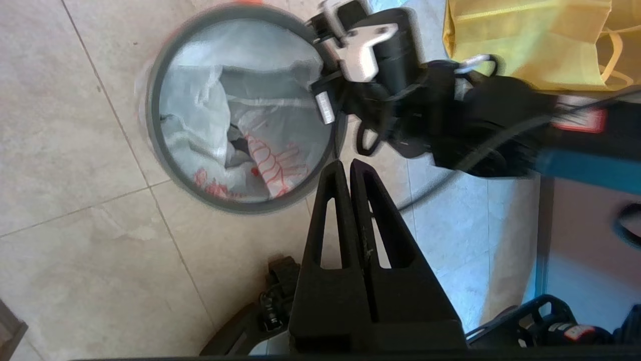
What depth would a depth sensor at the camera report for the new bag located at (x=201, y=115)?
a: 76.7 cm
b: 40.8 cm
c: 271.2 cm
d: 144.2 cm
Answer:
b
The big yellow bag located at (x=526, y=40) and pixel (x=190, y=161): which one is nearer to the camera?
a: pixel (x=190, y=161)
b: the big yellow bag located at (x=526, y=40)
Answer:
a
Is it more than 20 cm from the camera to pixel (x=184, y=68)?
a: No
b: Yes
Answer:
b
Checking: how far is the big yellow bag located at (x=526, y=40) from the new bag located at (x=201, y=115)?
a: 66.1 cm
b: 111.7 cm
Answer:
a
